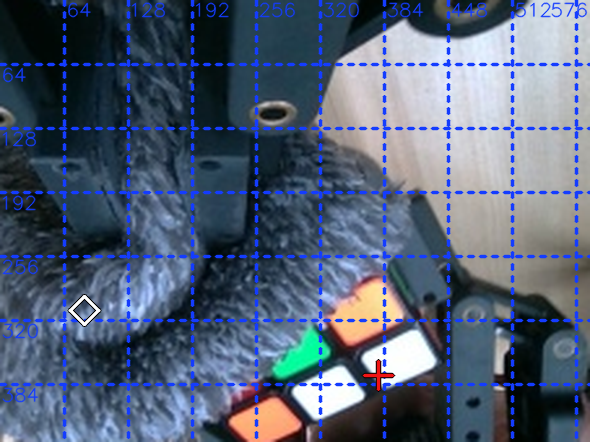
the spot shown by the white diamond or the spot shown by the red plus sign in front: spot shown by the white diamond
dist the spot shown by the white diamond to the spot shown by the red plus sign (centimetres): 8
